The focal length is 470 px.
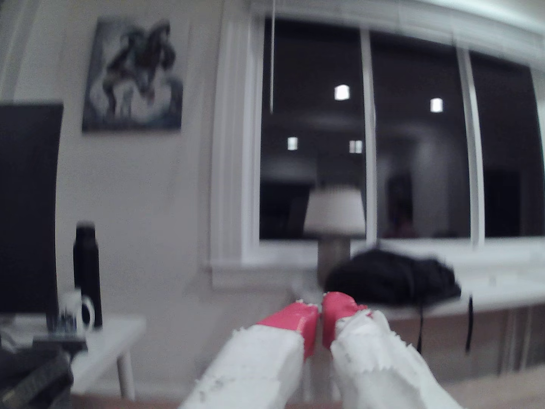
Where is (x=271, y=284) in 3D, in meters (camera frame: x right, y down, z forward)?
(-0.002, 0.245, 1.426)

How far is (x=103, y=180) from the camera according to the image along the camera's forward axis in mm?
1369

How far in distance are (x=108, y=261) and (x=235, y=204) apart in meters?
0.44

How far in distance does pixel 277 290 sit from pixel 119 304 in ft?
1.63

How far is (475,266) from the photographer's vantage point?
5.043ft

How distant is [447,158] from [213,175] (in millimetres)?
847

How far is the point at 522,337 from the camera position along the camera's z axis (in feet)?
4.82

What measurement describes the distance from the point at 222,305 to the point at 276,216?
1.078 feet

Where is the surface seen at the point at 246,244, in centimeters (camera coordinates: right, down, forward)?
(-7.9, 12.1, 142.6)

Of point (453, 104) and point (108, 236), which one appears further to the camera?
point (453, 104)

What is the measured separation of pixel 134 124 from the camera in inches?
55.39

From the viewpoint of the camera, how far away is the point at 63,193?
133.9 cm

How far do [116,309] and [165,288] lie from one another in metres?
0.17

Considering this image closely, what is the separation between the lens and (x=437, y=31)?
158.4cm

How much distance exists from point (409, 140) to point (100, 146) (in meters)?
1.05

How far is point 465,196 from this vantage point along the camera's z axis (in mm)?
1601

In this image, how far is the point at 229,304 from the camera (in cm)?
140.0

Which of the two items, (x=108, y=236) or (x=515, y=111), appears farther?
(x=515, y=111)

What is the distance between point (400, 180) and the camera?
5.149ft

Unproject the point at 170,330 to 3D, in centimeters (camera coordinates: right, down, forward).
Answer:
(-31.4, 38.5, 136.3)
